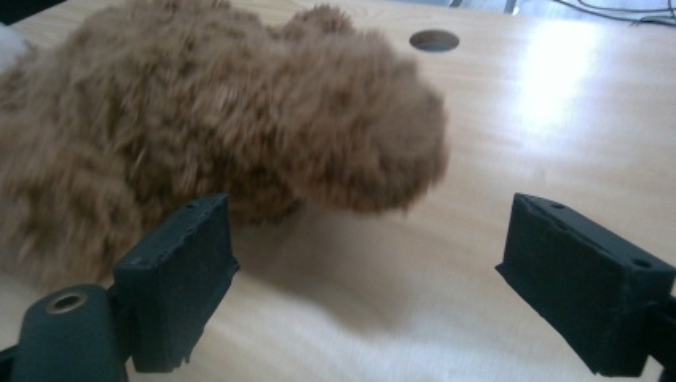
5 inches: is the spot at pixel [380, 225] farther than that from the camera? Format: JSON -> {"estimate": true}
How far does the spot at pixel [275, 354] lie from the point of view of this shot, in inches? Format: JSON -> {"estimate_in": 6.5}
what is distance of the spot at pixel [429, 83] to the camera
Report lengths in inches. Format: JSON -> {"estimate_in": 12.0}
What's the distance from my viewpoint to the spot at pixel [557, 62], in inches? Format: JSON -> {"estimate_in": 12.2}
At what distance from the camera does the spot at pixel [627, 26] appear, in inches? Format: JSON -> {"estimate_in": 13.5}
